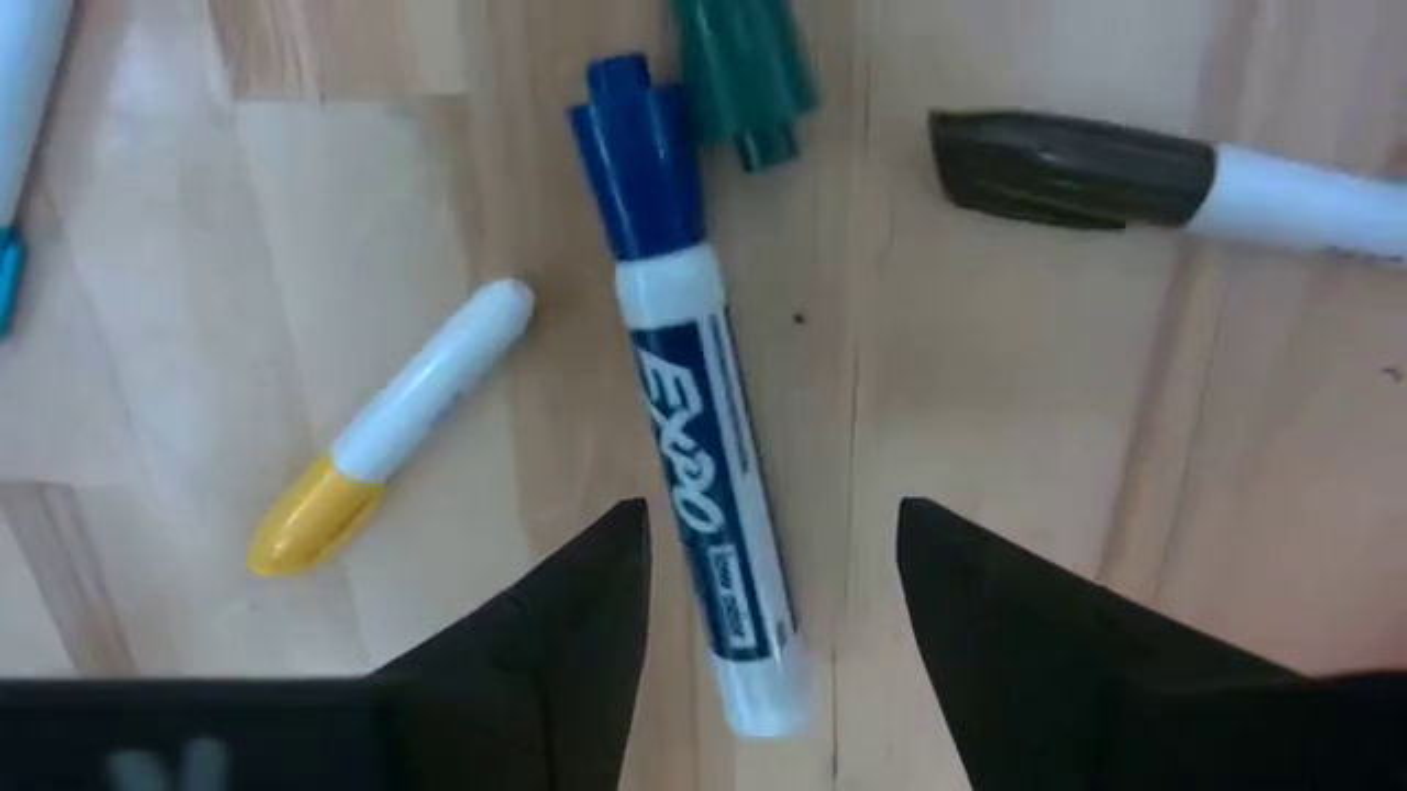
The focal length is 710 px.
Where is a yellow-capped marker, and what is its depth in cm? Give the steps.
Location: (396, 429)
Edges: (366, 406), (416, 452)
Span in pixels = √((416 − 366)² + (452 − 406)²) = 68 px
True span ≈ 1.3 cm
Distance = focal length × true span / span in pixels = 710 × 1.3 / 68 = 13.6 cm
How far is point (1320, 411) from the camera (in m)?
0.12
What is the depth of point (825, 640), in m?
0.14
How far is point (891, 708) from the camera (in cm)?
14.9
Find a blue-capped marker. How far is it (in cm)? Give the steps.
Location: (693, 440)
Edges: (615, 57), (779, 736)
Span in pixels = √((779 − 615)² + (736 − 57)²) = 699 px
True span ≈ 11.9 cm
Distance = focal length × true span / span in pixels = 710 × 11.9 / 699 = 12.1 cm
